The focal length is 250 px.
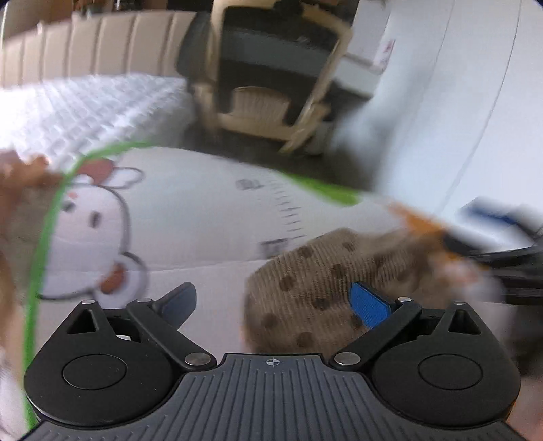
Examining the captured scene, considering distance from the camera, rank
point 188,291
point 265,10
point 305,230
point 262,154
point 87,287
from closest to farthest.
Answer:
point 188,291
point 87,287
point 305,230
point 265,10
point 262,154

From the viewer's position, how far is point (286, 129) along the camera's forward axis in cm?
86.5

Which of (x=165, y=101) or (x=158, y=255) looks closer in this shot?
(x=158, y=255)

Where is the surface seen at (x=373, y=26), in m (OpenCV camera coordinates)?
(0.557, -1.112, 1.011)

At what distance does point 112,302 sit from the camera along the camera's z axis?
0.176 metres

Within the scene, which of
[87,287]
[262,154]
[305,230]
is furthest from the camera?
[262,154]

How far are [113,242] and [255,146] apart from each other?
0.783m

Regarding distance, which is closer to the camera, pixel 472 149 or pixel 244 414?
pixel 244 414

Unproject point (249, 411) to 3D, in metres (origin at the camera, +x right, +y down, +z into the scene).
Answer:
(-0.005, 0.039, 0.041)

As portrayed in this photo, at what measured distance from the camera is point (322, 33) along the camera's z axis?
0.629 meters

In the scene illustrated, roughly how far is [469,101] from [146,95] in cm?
111.7

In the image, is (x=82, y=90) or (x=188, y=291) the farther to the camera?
(x=82, y=90)

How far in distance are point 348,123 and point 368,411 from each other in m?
1.675

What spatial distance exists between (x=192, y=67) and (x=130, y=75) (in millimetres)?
372

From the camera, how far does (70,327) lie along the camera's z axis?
61 mm

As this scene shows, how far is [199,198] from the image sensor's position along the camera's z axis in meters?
0.305

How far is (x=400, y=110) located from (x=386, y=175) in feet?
1.124

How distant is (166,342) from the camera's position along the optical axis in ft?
0.214

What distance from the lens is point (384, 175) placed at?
3.911ft

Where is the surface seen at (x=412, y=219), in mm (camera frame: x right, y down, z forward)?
(227, -6, 372)

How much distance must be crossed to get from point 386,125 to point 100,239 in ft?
4.334

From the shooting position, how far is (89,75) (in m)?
0.799

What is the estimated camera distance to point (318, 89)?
818 millimetres
